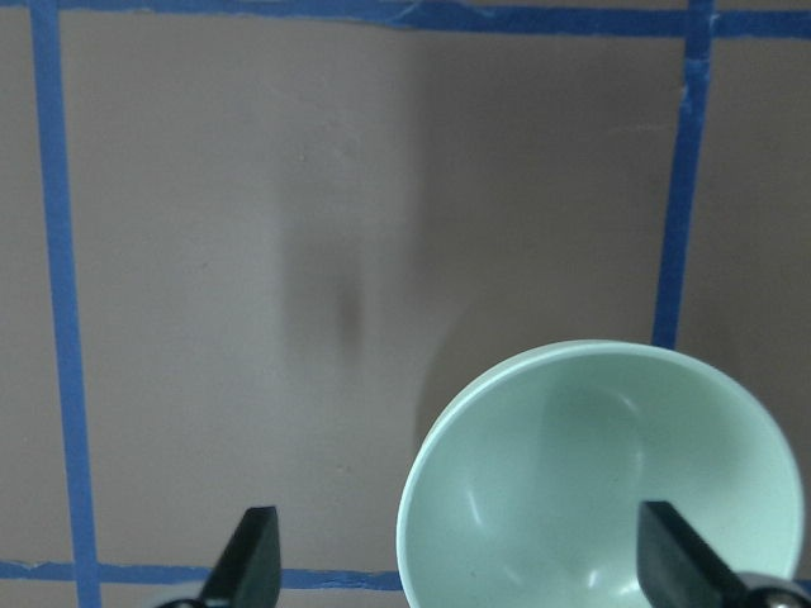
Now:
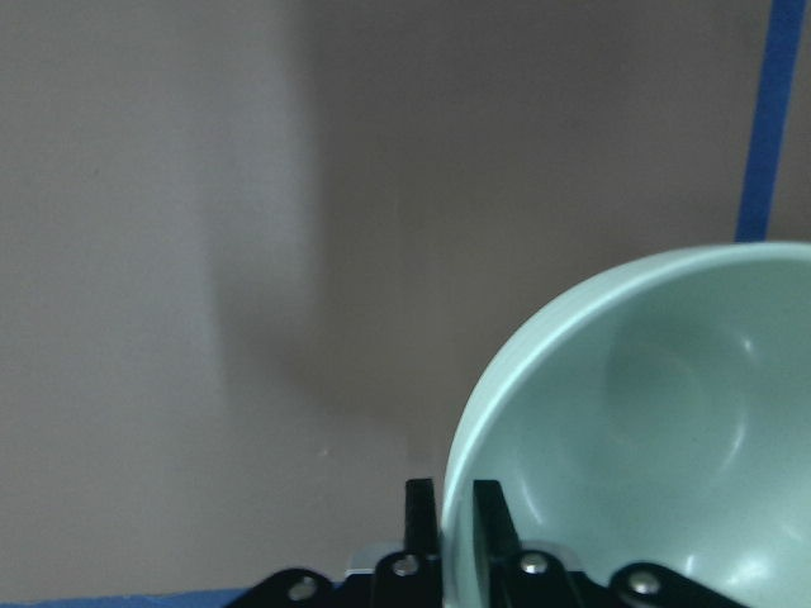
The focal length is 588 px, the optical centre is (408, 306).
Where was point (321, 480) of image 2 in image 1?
[338, 489]
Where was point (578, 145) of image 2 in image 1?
[531, 259]
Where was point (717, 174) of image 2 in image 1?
[636, 283]
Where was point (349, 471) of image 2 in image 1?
[359, 484]
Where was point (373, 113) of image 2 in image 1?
[388, 233]
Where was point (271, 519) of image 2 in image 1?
[301, 516]
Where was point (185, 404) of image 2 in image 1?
[247, 426]
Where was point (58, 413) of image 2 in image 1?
[160, 426]
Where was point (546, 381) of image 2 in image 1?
[504, 426]
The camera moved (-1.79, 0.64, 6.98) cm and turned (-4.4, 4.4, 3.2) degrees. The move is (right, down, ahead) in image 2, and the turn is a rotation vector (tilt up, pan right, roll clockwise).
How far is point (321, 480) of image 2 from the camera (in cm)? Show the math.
Same point in image 1: (338, 489)
Lens distortion: small
Corrected for the turn = (338, 489) rotated by (4.4, -4.4, -3.2) degrees = (303, 447)
Shift in y = 447 - 480 = -33 px
Pixels from centre = 447 - 306 = 141 px
Depth = (focal length * move down - pixels from centre * move ahead) / shift = (588 * 0.64 - 141 * 6.98) / (-33) = (376.32 - 984.18) / (-33) = -607.86 / (-33) = 18.4 cm
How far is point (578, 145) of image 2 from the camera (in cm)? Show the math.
Same point in image 1: (531, 259)
Lens distortion: small
Corrected for the turn = (531, 259) rotated by (4.4, -4.4, -3.2) degrees = (481, 209)
Shift in x = 481 - 578 = -97 px
Pixels from centre = 481 - 408 = 73 px
Depth = (focal length * move right - pixels from centre * move ahead) / shift = (588 * (-1.79) - 73 * 6.98) / (-97) = (-1052.52 - 509.54) / (-97) = -1562.06 / (-97) = 16.1 cm
